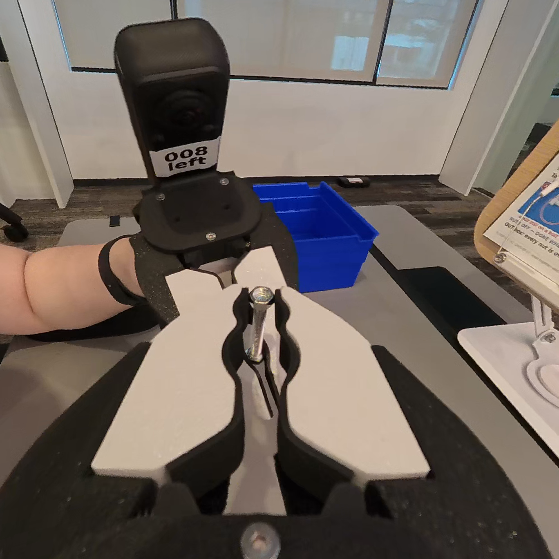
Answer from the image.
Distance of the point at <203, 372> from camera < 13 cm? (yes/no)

yes

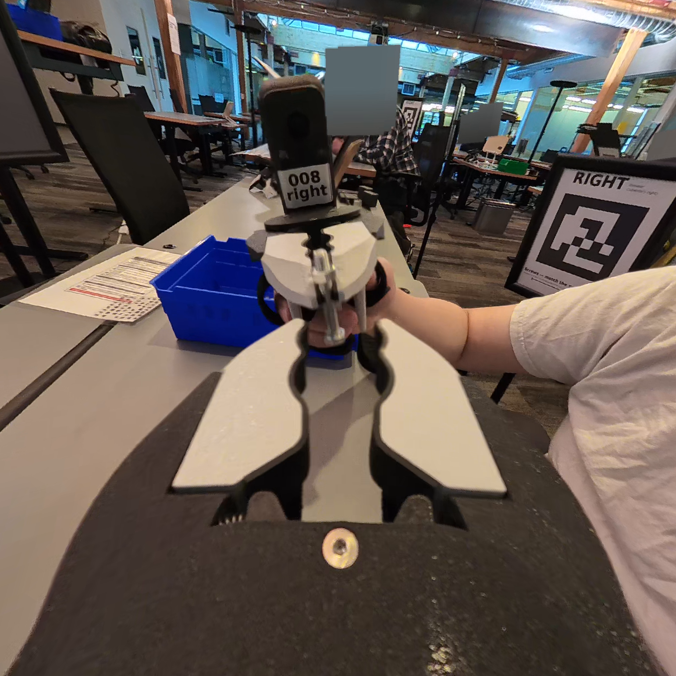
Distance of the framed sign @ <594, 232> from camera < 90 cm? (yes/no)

yes

